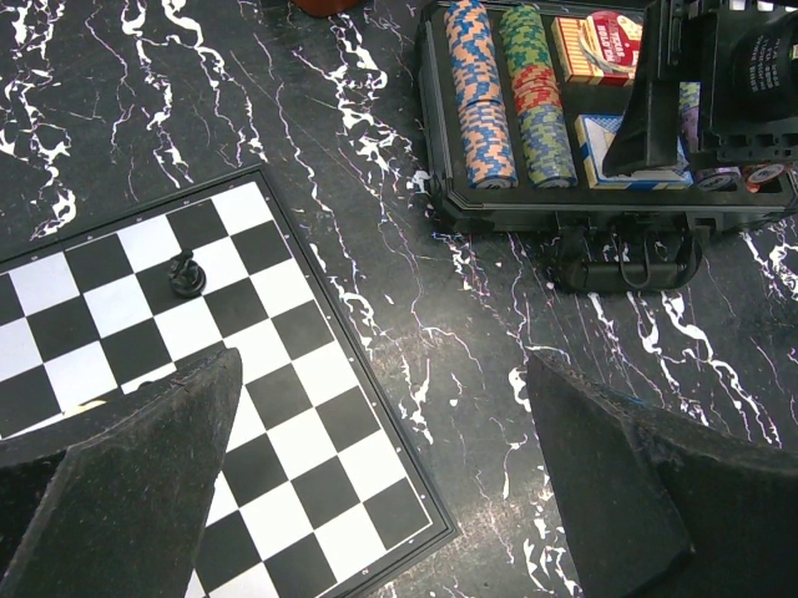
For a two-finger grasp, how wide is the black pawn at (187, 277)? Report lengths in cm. ~2.2 cm
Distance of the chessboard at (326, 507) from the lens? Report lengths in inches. ~12.6 in
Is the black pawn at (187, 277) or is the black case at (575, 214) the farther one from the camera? the black case
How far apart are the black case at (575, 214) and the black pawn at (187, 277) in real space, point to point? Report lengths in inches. ~11.7 in
